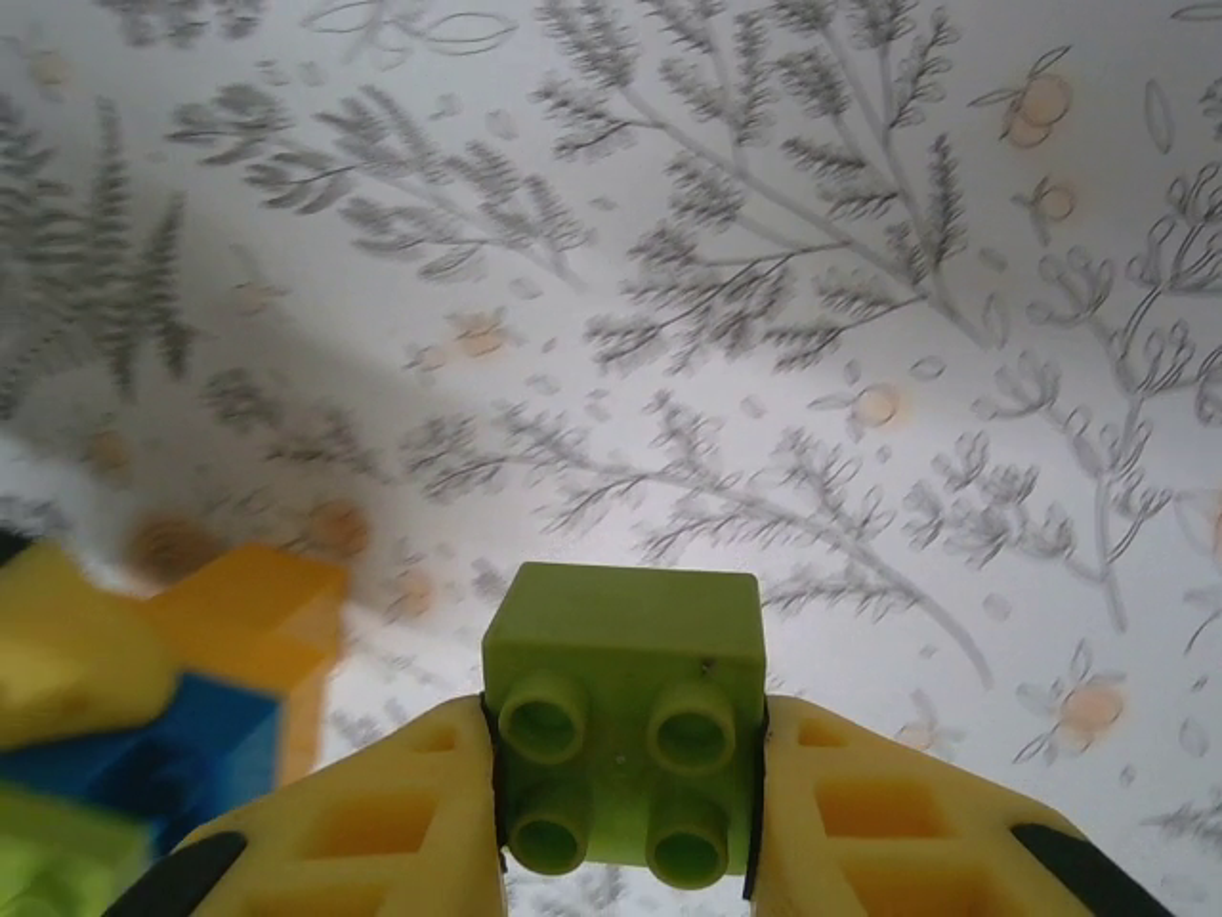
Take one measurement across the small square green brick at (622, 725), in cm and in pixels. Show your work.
True size: about 3.5 cm
Endpoints: (618, 864), (628, 568)
Apparent size = sqrt((628 - 618)^2 + (864 - 568)^2) = 296 px
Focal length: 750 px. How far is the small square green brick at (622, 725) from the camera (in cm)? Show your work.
Depth = focal length * true size / apparent size = 750 * 3.5 / 296 = 8.9 cm
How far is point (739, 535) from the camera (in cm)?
18.7
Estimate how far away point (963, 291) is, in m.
0.16
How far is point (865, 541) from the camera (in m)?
0.18
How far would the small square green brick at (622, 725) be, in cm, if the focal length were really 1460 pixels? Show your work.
Depth = focal length * true size / apparent size = 1460 * 3.5 / 296 = 17.3 cm
